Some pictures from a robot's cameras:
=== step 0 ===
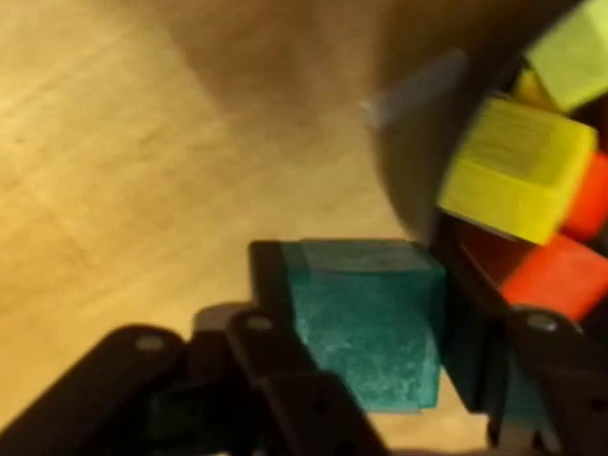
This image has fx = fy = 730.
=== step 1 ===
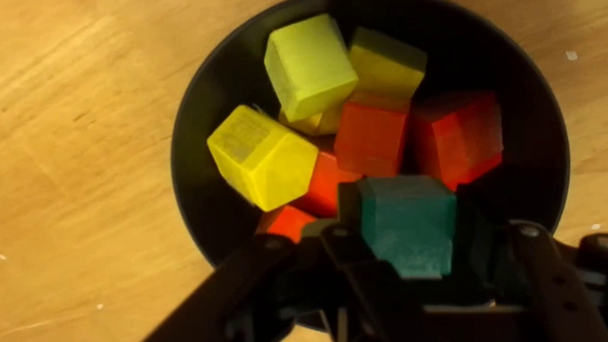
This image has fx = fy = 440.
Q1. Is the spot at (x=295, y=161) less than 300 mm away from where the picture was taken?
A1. yes

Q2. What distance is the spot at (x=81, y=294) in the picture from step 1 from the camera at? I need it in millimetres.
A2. ~339 mm

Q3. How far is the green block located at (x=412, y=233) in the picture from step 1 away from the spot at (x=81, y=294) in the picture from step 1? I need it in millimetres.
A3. ~288 mm

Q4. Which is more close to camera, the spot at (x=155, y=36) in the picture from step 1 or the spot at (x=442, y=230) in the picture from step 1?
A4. the spot at (x=442, y=230) in the picture from step 1

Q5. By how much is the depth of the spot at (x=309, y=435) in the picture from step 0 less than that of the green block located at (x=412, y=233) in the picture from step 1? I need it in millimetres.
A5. 59 mm

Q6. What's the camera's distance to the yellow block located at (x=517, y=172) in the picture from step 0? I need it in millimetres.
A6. ~230 mm

